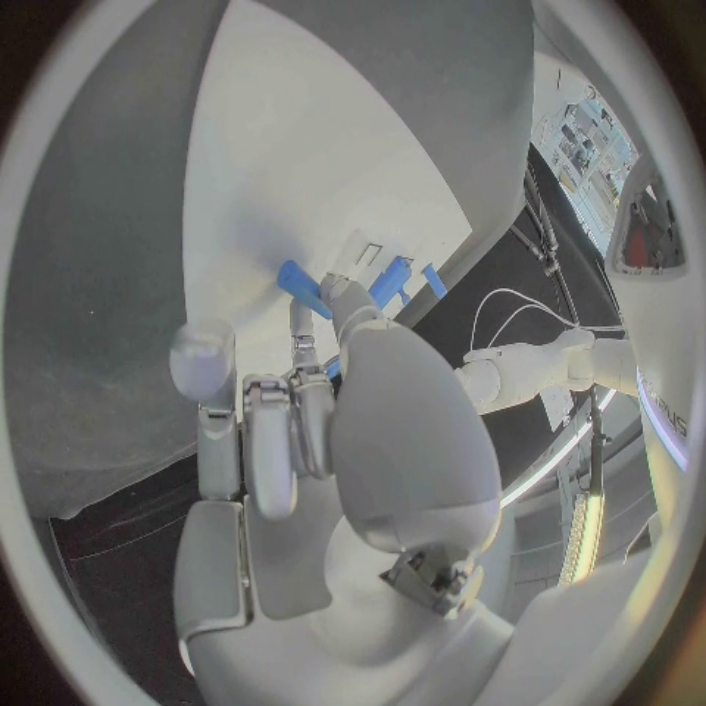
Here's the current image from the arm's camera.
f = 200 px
Operator: From this vantage point, how far off is the point at (286, 264), in mm? Format: JSON
Robot: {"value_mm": 114}
Operator: I want to know how far the point at (416, 205) is from the camera. (Unit: mm) Format: JSON
Robot: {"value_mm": 143}
Operator: What's the range from the camera to the white board at (309, 162), in mm? Format: JSON
Robot: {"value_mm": 74}
